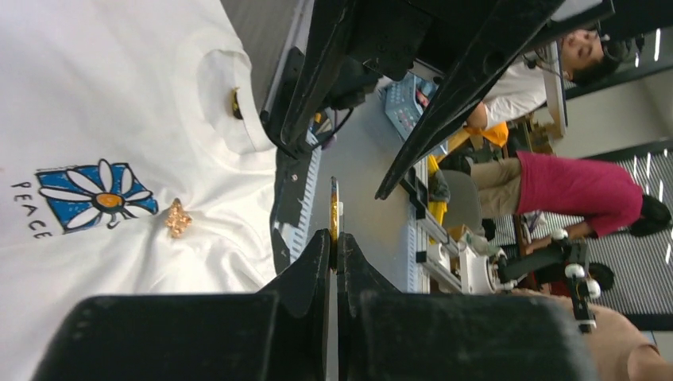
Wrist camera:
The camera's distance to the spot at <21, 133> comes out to 257 millimetres.
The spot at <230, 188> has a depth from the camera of 394 millimetres.
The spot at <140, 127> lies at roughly 328 millimetres from the camera.
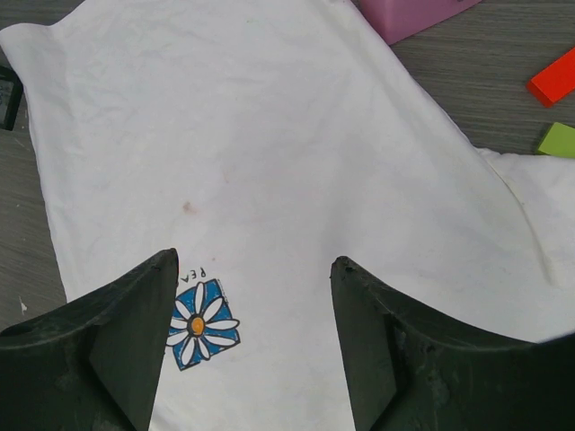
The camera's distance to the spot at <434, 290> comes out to 328 millimetres.
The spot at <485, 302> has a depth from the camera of 317 millimetres.
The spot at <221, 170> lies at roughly 391 millimetres from the camera.
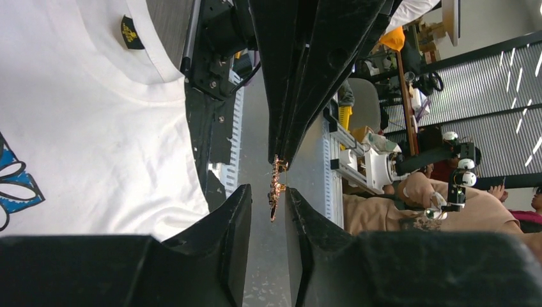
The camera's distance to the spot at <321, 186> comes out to 718 millimetres.
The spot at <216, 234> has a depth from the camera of 77 millimetres.
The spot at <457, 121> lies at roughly 3643 millimetres from the camera.
